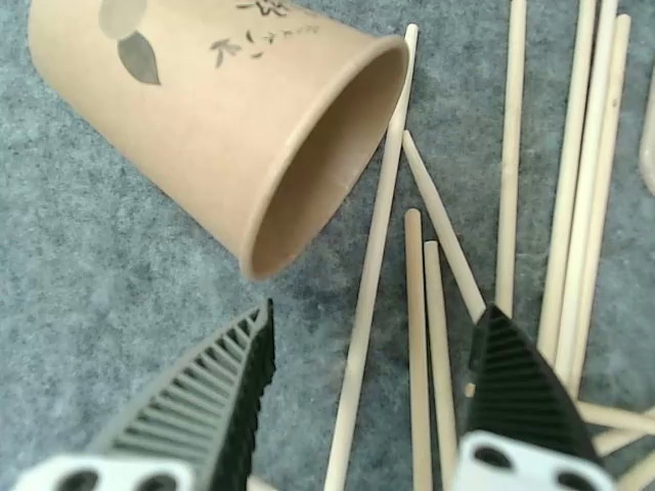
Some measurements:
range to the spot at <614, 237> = 0.155 m
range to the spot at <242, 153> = 0.091 m
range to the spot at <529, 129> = 0.161 m
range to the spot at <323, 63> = 0.090 m
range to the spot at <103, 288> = 0.154 m
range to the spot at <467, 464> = 0.072 m
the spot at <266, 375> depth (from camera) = 0.118 m
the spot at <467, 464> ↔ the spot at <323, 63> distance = 0.075 m
